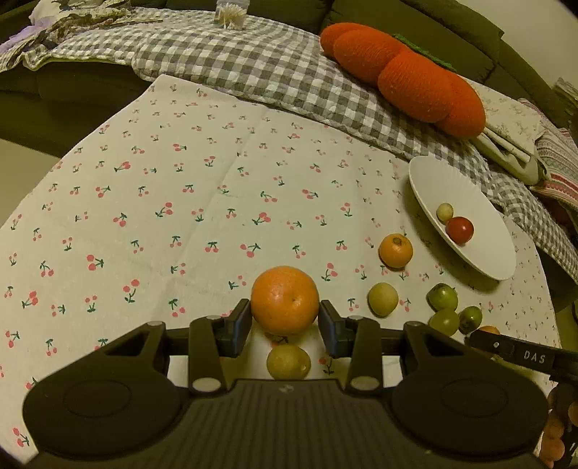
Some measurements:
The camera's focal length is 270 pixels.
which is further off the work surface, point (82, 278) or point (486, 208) point (486, 208)
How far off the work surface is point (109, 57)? about 3.4 cm
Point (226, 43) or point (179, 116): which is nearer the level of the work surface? point (179, 116)
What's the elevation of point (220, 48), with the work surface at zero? about 6.2 cm
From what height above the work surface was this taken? about 18.5 cm
